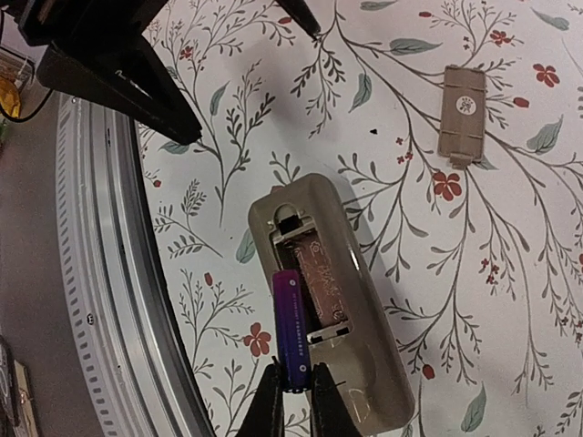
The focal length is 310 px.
Verify: pixel (410,43) has smaller depth from the camera than pixel (496,189).
No.
Estimate depth: pixel (120,15). Roughly is fine. Tell me briefly.
Depth: 0.12m.
Give me the depth of pixel (456,246). Roughly is fine. Tell me briefly.
Depth: 0.13m.
Please report the distance between the lens and pixel (370,128). Roughly is fine. Tell me briefly.
0.16m.
